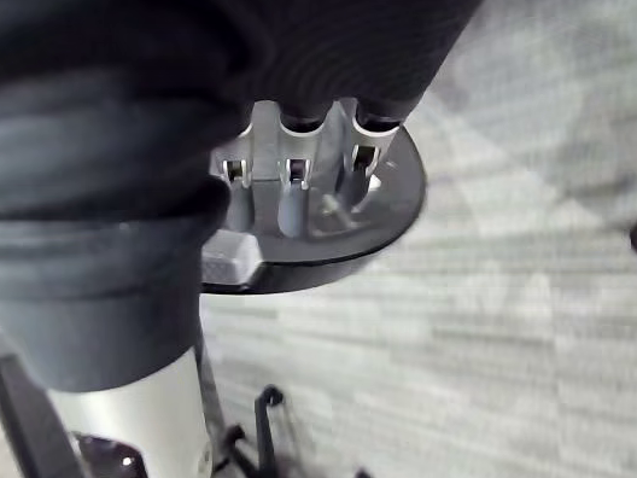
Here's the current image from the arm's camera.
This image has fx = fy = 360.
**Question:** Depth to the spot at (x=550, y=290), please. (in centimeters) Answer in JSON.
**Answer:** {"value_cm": 54.5}

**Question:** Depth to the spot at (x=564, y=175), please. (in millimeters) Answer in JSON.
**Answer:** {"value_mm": 499}

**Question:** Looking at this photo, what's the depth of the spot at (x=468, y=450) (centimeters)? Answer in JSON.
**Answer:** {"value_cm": 69.9}

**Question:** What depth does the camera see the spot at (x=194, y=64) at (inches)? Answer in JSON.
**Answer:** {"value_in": 1.7}

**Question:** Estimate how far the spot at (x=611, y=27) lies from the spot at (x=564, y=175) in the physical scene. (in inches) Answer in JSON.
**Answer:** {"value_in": 6.6}

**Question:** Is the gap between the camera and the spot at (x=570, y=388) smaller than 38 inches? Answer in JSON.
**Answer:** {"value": true}

